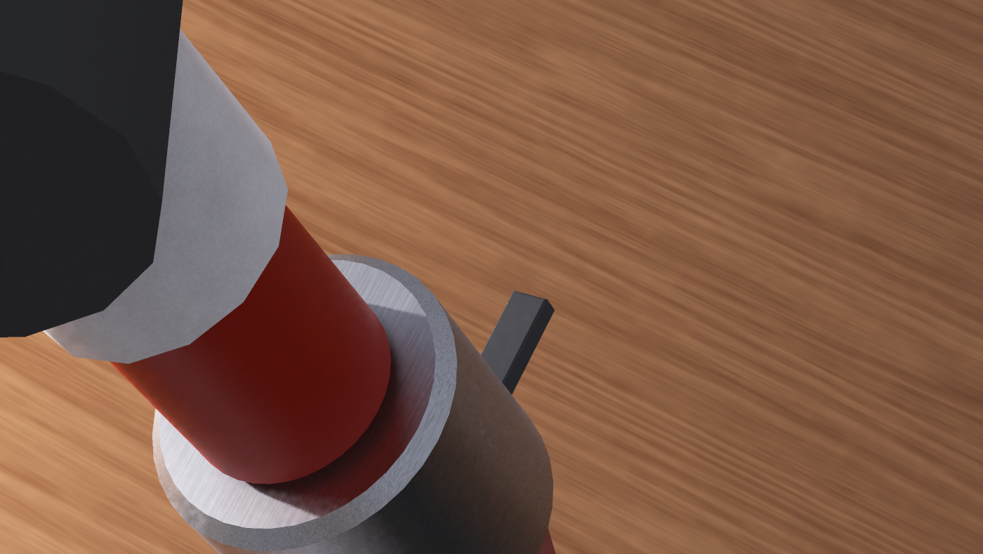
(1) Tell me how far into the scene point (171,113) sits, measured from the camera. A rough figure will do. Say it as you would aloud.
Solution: Fifty-one centimetres
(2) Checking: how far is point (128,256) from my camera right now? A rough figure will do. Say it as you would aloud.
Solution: Forty-eight centimetres
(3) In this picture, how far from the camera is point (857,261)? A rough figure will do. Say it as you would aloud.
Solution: One hundred centimetres
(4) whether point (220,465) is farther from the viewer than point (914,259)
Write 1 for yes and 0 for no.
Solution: 0
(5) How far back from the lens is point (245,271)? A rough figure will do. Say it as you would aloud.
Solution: Fifty-three centimetres
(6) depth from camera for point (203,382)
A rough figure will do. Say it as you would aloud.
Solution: Fifty-six centimetres
